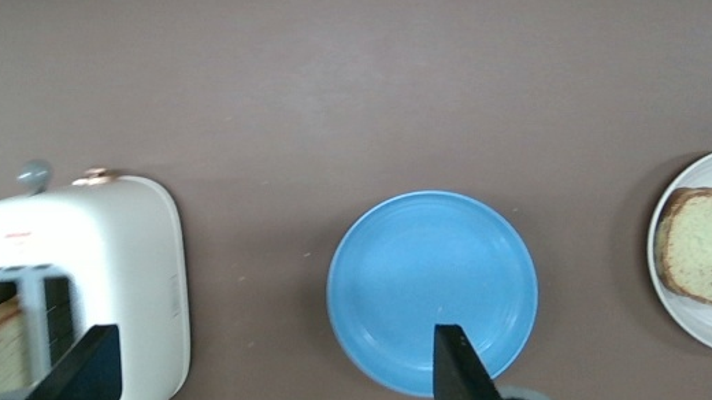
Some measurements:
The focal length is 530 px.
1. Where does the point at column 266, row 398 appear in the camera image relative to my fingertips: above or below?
below
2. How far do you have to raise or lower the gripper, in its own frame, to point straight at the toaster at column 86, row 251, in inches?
1.7 inches down
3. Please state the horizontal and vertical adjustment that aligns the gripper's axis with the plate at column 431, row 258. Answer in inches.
5.0 inches to the right, 3.5 inches down
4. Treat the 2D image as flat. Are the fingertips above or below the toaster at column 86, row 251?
below
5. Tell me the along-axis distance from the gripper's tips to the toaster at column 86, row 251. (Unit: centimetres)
22.4 centimetres
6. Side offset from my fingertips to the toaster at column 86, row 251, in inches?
6.2 inches to the left
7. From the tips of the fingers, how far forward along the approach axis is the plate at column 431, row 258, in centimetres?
34.9 centimetres
